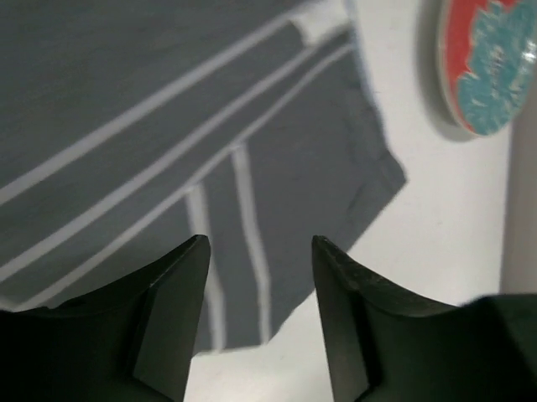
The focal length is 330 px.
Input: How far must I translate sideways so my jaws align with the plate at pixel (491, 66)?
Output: right 11.1 in
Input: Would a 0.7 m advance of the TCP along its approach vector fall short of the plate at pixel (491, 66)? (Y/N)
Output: N
